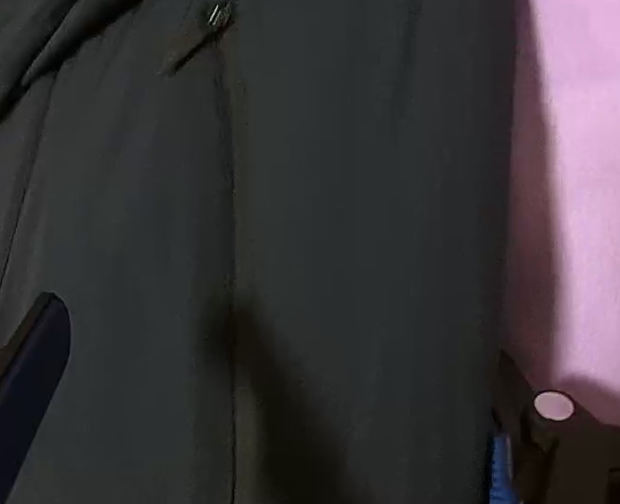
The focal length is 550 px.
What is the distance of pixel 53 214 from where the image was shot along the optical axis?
0.233 metres

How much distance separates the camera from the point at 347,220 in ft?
0.413

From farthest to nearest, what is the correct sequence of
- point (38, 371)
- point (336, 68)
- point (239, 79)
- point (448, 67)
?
point (239, 79) > point (336, 68) > point (448, 67) > point (38, 371)

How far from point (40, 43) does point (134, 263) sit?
0.678 ft

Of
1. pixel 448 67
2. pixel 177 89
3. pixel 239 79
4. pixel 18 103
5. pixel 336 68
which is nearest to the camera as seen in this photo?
pixel 448 67

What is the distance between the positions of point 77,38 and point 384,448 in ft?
0.881

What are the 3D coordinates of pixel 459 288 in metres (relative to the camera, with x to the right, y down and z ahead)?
(0.029, 0.008, 0.104)

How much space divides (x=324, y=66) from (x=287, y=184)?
0.109 ft

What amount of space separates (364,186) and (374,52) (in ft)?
0.114

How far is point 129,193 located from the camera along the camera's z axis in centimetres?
19.1

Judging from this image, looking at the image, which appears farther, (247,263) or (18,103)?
(18,103)

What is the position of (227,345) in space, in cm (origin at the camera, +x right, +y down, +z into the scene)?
(-2.1, 2.5, 14.3)

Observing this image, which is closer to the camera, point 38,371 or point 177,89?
point 38,371

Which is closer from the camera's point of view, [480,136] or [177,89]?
[480,136]

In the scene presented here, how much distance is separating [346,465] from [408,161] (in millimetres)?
66

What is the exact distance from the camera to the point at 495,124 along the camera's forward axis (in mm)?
105

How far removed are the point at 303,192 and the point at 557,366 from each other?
0.074 m

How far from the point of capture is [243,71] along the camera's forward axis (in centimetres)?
16.6

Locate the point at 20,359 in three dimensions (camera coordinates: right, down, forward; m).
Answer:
(-0.051, 0.021, 0.088)

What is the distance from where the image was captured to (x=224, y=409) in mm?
138

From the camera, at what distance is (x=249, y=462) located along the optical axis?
0.423ft

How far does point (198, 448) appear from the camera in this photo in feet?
0.465

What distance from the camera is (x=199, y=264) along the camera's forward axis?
158mm
